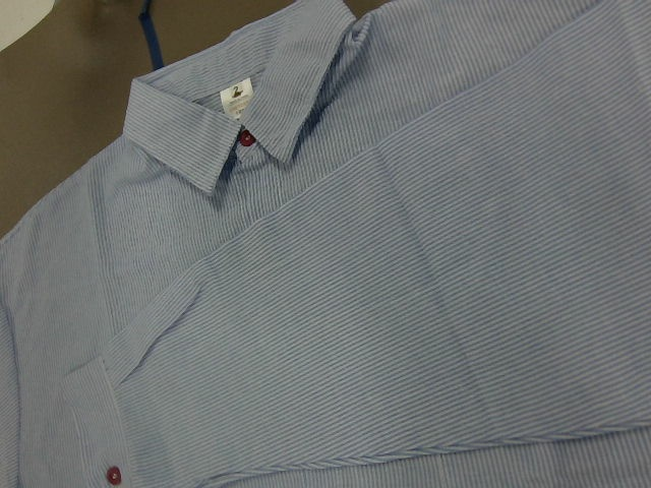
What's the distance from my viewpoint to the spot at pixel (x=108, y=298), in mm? About 361 mm.
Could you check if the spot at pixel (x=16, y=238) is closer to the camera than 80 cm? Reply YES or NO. YES.
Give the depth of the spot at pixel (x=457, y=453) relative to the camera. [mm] About 255 mm.
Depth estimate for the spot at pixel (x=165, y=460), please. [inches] About 12.7 in.
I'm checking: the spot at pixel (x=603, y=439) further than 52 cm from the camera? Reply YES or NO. NO.
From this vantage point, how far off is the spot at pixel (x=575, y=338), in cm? About 23.8 cm.
